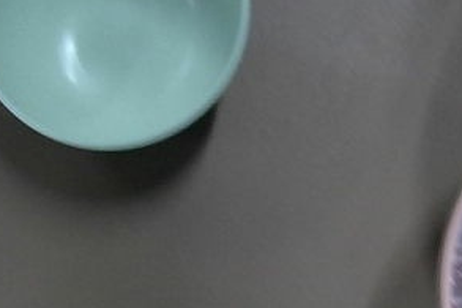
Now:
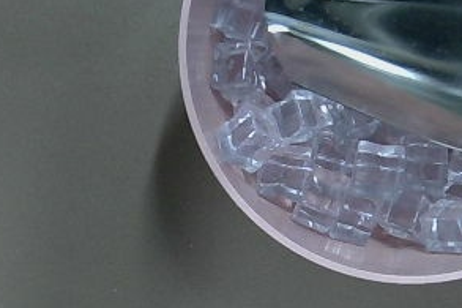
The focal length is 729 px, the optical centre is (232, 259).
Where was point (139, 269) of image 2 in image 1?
out of view
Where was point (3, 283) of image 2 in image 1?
out of view
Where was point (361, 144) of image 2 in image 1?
out of view
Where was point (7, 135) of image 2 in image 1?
out of view
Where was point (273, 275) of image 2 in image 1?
out of view
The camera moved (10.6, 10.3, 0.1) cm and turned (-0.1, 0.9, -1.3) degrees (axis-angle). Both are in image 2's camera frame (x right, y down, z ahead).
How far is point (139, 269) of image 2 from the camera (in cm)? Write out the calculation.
Match in image 1: out of view, so can't triangulate
Depth ≈ 40.3 cm
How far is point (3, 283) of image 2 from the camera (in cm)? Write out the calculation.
Match in image 1: out of view, so can't triangulate
Depth ≈ 40.3 cm
